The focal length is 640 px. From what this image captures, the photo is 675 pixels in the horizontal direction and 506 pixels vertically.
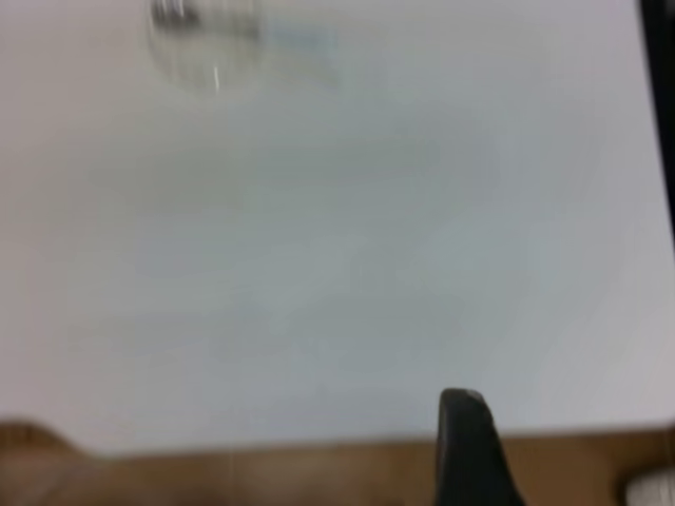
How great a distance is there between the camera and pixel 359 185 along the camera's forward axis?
1.505 feet

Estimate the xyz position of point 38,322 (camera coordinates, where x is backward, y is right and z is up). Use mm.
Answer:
(-435, -197, -42)

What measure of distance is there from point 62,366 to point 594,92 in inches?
16.56

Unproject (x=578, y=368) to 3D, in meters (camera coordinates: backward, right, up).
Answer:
(-0.435, 0.166, -0.074)

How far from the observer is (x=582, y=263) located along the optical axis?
0.451 metres

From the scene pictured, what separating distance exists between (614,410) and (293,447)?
0.701 feet

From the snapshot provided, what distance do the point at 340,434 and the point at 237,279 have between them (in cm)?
12.5

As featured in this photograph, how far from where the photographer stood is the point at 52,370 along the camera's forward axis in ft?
1.406

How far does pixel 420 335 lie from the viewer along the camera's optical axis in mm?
439

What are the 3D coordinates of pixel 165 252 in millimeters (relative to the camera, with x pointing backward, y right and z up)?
(-447, -116, 4)

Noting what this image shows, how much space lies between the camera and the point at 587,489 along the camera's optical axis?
41.9 cm

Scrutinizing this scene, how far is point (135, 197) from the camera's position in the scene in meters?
0.453

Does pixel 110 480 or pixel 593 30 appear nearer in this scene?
pixel 110 480

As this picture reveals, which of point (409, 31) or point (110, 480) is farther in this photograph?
point (409, 31)

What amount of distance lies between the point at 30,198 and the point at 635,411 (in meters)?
0.436

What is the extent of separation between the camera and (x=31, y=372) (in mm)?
428

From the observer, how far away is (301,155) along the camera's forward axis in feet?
1.514

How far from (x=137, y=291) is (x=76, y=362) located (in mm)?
60

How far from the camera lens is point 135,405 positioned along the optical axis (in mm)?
425

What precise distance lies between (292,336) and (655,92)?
332 mm
